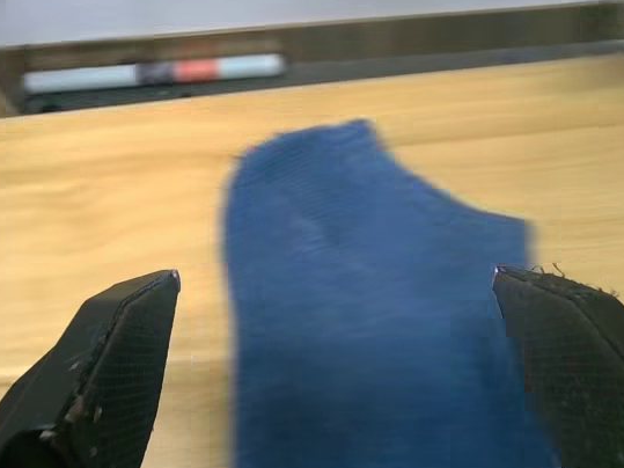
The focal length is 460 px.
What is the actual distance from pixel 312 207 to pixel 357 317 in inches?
1.55

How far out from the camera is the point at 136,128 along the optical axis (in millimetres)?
168

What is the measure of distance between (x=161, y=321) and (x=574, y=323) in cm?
7.5

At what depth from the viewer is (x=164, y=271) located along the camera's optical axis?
0.320ft

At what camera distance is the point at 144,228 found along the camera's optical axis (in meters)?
0.149

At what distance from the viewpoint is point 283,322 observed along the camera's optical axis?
128 mm

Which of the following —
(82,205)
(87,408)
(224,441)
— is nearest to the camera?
(87,408)

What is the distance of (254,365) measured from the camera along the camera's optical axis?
12.2 cm

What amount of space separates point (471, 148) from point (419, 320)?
68 mm

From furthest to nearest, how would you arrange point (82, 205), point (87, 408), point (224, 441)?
1. point (82, 205)
2. point (224, 441)
3. point (87, 408)

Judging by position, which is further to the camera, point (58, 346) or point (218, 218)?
point (218, 218)

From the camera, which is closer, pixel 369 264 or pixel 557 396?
pixel 557 396

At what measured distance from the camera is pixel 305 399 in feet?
0.376

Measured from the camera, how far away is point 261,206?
0.486 feet

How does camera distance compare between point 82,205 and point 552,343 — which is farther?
point 82,205

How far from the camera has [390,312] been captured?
12.8 centimetres

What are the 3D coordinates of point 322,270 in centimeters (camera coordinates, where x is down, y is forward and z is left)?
(1.1, 13.6, -0.3)

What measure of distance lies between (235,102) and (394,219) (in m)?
0.075

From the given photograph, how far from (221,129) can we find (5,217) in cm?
8.1

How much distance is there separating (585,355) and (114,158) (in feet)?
0.504

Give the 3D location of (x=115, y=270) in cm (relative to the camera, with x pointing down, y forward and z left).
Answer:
(1.1, 14.2, 6.3)

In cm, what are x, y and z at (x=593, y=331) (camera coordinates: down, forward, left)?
(1.5, 6.9, -4.3)

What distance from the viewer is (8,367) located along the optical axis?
0.129m
